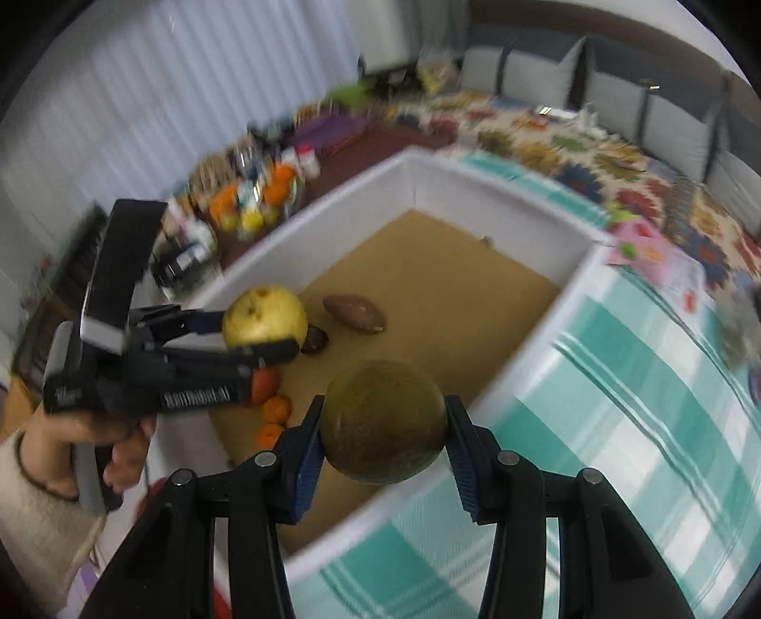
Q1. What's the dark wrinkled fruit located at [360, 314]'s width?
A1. Somewhere near 3.7 centimeters.

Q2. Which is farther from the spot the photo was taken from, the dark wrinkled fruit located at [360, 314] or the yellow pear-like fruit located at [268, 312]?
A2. The dark wrinkled fruit is further away.

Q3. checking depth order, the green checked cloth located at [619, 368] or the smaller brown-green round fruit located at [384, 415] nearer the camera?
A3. It looks like the smaller brown-green round fruit is nearer.

